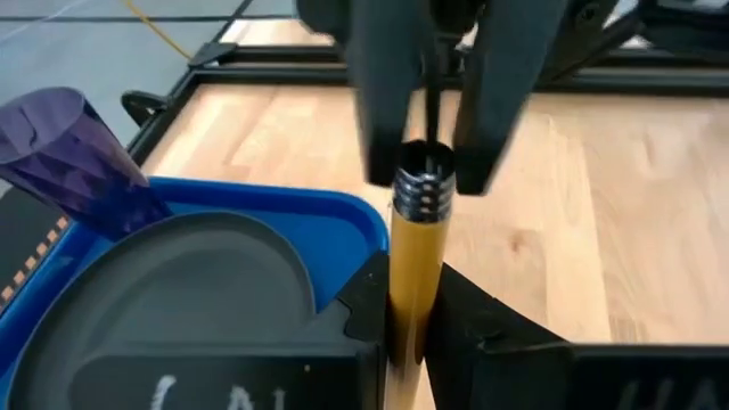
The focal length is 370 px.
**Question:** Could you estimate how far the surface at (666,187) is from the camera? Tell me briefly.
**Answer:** The surface at (666,187) sits 36.2 cm from the camera.

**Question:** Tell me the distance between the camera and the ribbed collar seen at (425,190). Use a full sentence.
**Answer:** From the viewpoint of this photo, the ribbed collar seen at (425,190) is 6.1 cm away.

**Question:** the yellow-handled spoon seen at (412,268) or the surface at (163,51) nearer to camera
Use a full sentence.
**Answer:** Comparing how far the yellow-handled spoon seen at (412,268) and the surface at (163,51) are from the camera, the nearer is the yellow-handled spoon seen at (412,268).

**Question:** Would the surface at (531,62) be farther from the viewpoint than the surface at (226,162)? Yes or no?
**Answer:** no

